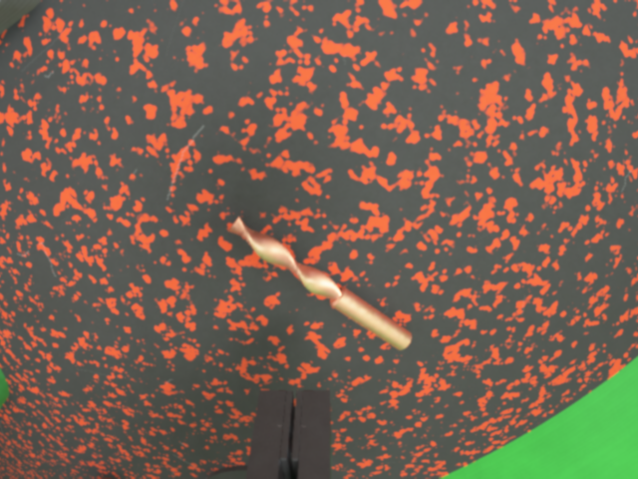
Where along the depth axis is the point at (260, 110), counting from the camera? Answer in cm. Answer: 12.6 cm
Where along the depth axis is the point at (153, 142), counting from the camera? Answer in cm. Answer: 13.1 cm
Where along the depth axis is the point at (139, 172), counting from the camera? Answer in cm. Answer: 13.7 cm
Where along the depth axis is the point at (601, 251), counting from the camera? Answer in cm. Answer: 14.6 cm
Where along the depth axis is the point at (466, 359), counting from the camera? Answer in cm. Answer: 17.5 cm
